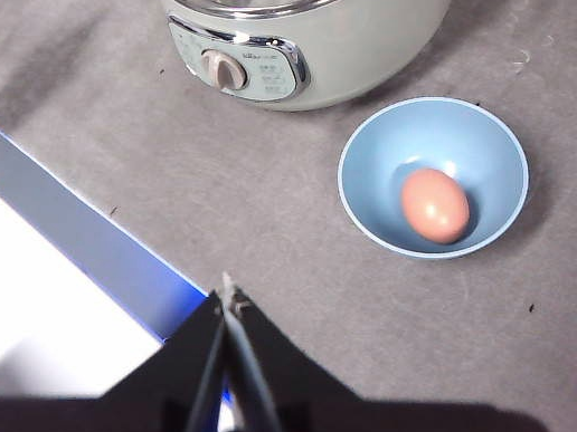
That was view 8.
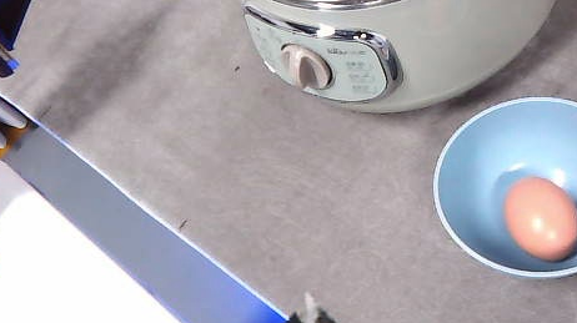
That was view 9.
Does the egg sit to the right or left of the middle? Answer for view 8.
right
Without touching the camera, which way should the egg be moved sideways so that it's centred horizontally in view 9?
left
